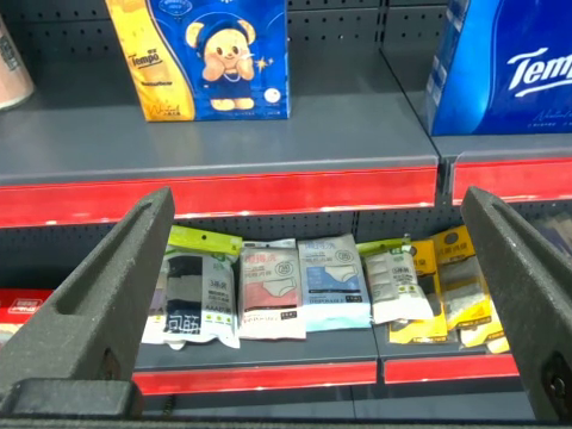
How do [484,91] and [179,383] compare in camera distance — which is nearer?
[484,91]

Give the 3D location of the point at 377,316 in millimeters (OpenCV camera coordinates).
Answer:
(175, 195, 736)

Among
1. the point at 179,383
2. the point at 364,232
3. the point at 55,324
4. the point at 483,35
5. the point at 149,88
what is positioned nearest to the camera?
the point at 55,324

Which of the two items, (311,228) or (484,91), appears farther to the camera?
(311,228)

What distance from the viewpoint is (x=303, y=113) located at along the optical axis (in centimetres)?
45.1

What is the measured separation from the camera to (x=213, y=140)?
41.0 cm

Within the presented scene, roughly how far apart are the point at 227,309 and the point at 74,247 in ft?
1.091

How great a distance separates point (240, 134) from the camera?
418 millimetres

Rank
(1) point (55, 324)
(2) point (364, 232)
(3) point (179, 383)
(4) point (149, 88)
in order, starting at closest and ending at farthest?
(1) point (55, 324) → (4) point (149, 88) → (3) point (179, 383) → (2) point (364, 232)

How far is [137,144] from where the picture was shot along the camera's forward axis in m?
0.405

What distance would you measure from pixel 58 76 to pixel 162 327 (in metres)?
0.434

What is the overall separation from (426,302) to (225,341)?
1.273 feet

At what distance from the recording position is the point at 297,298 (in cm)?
74.1

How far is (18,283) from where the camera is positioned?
75.8 cm

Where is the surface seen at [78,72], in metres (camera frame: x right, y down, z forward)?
(-0.300, -0.206, 0.552)

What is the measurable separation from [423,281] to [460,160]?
1.581 ft

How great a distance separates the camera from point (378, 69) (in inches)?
21.23

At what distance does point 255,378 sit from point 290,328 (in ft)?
0.354

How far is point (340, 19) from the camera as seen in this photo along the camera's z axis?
57.0cm

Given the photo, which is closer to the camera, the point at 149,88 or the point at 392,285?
the point at 149,88

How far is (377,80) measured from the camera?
1.693ft

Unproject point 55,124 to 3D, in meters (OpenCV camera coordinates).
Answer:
(-0.268, -0.105, 0.444)

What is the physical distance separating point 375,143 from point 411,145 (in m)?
0.036
